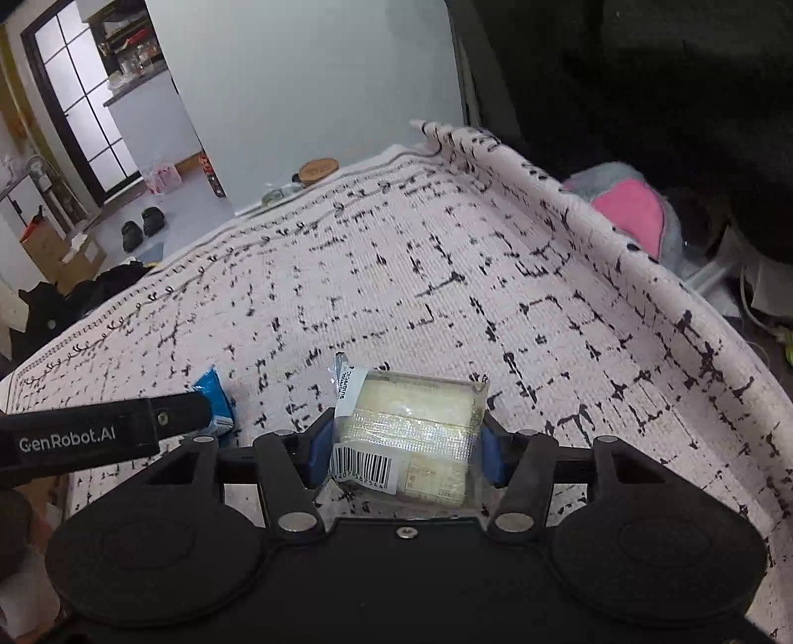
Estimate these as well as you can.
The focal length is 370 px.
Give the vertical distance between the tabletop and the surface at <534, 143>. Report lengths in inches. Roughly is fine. 2
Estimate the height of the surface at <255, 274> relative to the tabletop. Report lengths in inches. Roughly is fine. 0
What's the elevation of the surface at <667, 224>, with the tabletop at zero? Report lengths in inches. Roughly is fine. 1
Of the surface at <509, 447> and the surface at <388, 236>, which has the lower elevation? surface at <388, 236>
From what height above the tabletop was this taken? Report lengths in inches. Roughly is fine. 6
